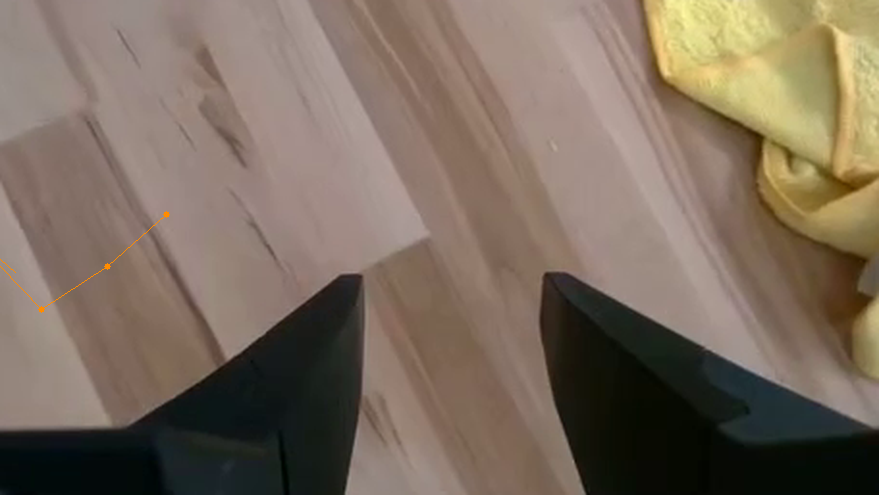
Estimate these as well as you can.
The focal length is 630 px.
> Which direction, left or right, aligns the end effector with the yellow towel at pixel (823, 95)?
I'd say right.
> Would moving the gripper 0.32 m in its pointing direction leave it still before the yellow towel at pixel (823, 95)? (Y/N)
N.
